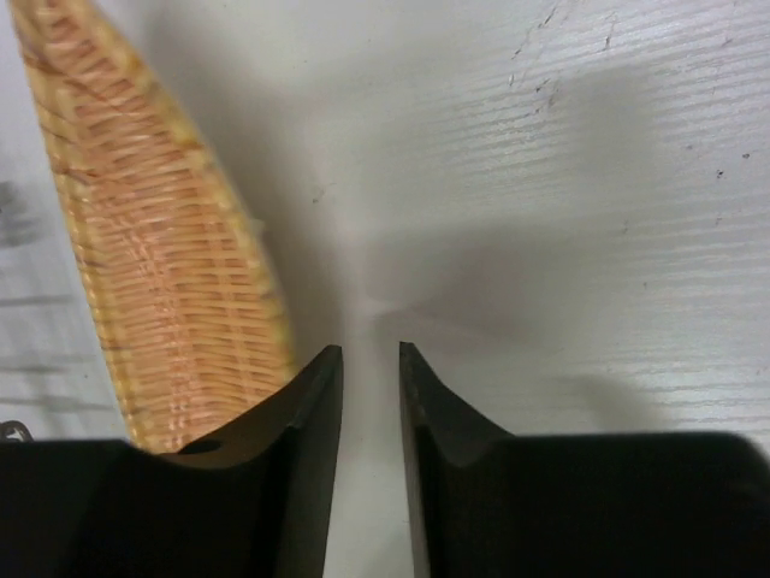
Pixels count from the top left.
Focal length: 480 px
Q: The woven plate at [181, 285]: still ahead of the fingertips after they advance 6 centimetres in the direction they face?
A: no
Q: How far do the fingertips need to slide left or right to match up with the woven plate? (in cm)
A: left by 7.1 centimetres
